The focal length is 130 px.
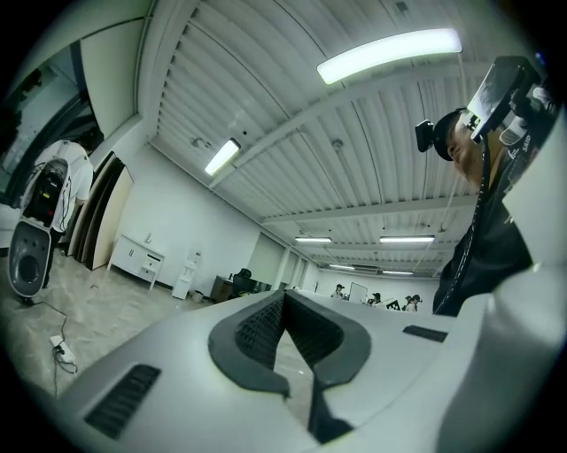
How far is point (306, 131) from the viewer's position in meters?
1.555

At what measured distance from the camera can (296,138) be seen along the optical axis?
1.689 metres

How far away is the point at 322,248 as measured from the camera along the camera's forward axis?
4859 millimetres

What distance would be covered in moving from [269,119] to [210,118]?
103.5cm

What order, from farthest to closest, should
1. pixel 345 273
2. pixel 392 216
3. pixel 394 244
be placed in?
pixel 345 273 → pixel 394 244 → pixel 392 216

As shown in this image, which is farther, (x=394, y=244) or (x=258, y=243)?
(x=258, y=243)

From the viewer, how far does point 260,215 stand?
4.422 metres

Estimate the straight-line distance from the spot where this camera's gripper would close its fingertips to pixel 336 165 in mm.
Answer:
2182

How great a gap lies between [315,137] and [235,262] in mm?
3829

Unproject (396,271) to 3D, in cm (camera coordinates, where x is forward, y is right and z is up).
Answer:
(417.5, 434.2, -175.0)

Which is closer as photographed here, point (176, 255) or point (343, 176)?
point (343, 176)

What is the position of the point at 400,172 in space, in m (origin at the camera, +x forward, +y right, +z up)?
(1.537, 1.717, 0.787)

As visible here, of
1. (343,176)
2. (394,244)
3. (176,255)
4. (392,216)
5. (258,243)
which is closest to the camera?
(343,176)

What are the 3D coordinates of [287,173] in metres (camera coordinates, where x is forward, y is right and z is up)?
(2.394, 0.059, 0.973)

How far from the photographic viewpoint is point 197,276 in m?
3.061

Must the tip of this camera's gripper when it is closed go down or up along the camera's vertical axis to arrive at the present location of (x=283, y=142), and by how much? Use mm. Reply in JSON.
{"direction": "up", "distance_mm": 1297}

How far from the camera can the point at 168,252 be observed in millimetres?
2607

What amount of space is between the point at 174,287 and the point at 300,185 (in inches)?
136.34

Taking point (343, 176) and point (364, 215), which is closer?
point (343, 176)

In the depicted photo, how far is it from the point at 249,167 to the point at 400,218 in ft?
10.924

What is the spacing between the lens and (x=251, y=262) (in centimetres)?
449.0

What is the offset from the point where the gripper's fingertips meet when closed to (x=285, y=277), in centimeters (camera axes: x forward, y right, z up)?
(544.1, 5.3, -215.3)

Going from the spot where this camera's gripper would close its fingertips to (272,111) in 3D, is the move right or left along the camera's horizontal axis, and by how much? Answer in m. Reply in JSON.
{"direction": "left", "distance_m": 0.159}

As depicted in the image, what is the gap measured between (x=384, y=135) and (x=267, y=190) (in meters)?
2.483

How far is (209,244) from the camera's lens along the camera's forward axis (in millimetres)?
3407

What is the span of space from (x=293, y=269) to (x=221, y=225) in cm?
369.0

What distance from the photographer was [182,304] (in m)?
2.134
